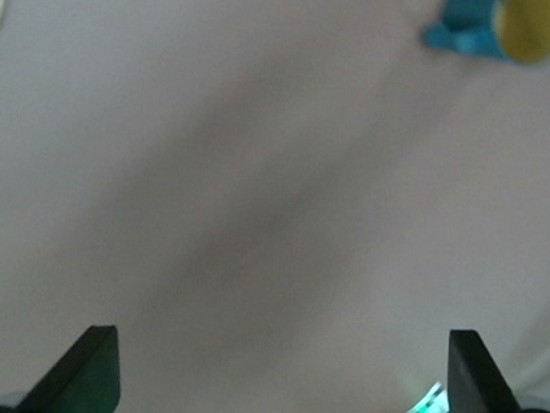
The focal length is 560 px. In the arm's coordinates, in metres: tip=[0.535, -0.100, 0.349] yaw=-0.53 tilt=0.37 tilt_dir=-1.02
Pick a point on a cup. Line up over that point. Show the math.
Cup: pixel (511, 19)
Going straight down, the gripper lands at: (178, 103)
Error right in the image ≈ 0.277 m
Error up in the image ≈ 0.066 m
Image right, in the arm's axes = (cos(yaw), sin(yaw)) = (cos(-0.53), sin(-0.53)) = (0.863, -0.506)
Image up, in the arm's axes = (-sin(yaw), cos(yaw)) = (0.506, 0.863)
Move = error right * image right + error up * image up = 0.277 * (0.863, -0.506) + 0.066 * (0.506, 0.863) = (0.272, -0.083) m
New position = tip + move = (0.535, -0.100) + (0.272, -0.083) = (0.807, -0.183) m
Distance to move = sqrt(0.272^2 + (-0.083)^2) = 0.284 m
Already lined up (within 0.02 m)? 0.284 >= 0.02, so no
